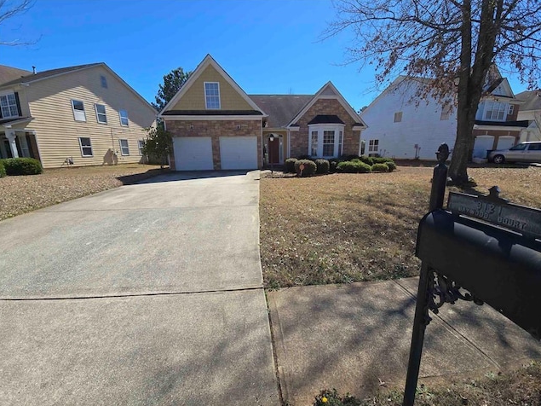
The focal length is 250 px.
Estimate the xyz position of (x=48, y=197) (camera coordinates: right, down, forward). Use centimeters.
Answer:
(-721, -18, 811)

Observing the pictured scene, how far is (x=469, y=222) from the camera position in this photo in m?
1.16

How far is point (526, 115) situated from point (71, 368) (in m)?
45.9

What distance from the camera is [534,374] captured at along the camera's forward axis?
1.85m

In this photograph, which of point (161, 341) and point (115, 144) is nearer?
point (161, 341)

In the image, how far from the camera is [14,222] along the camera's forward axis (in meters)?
5.91

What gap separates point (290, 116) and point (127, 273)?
1876 cm

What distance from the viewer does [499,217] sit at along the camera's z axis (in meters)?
1.04

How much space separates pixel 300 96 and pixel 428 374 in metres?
23.6

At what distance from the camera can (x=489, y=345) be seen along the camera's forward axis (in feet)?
7.10

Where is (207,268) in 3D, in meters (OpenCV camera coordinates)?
(-0.92, 0.95, 3.66)

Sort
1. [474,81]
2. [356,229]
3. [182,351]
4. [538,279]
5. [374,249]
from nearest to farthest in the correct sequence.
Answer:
[538,279], [182,351], [374,249], [356,229], [474,81]

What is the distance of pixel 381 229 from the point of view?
509 centimetres

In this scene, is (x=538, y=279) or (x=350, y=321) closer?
(x=538, y=279)

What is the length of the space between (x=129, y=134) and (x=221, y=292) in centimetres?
2744

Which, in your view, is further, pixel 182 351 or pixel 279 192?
pixel 279 192

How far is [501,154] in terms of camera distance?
64.7 feet

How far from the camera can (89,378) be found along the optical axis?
1.94 meters

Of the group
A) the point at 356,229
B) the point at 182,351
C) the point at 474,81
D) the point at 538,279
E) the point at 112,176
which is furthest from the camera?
the point at 112,176

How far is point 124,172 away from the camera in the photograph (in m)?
16.1

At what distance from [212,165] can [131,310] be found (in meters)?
14.8

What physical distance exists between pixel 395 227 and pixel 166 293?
14.6 ft

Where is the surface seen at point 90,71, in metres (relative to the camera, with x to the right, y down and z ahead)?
(-15.14, -11.09, 21.06)
